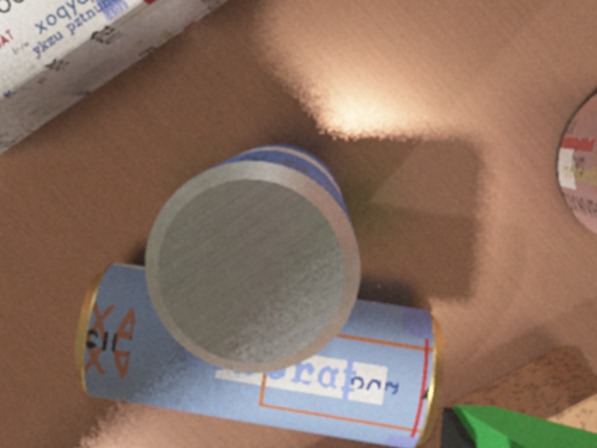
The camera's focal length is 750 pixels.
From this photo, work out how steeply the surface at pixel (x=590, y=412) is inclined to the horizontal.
around 0 degrees
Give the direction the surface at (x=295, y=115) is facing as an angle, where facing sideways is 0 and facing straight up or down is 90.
around 90 degrees
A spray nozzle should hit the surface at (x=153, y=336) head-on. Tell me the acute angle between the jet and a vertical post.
around 18 degrees
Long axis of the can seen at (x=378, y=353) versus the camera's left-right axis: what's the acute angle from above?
around 8 degrees
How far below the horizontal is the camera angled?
around 82 degrees
